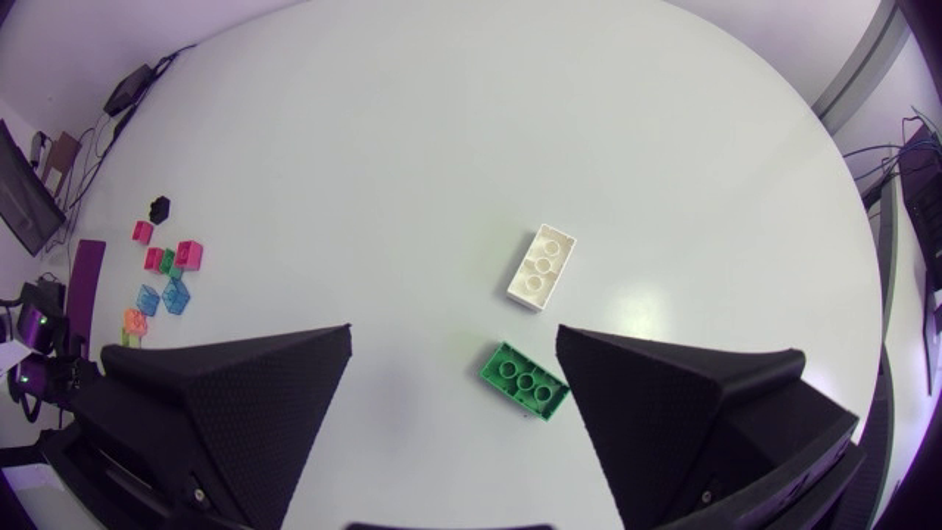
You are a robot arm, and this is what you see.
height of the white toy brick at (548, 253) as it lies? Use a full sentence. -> The white toy brick at (548, 253) stands 2.4 cm high.
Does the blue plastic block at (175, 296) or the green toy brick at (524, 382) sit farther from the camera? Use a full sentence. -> Out of the blue plastic block at (175, 296) and the green toy brick at (524, 382), the one further from the camera is the blue plastic block.
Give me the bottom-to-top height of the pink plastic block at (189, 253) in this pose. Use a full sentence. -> The pink plastic block at (189, 253) stands 2.0 cm high.
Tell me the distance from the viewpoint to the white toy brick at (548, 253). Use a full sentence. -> The image puts the white toy brick at (548, 253) at a depth of 25.7 cm.
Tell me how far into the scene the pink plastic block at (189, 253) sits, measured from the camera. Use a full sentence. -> The pink plastic block at (189, 253) lies at roughly 30.4 cm from the camera.
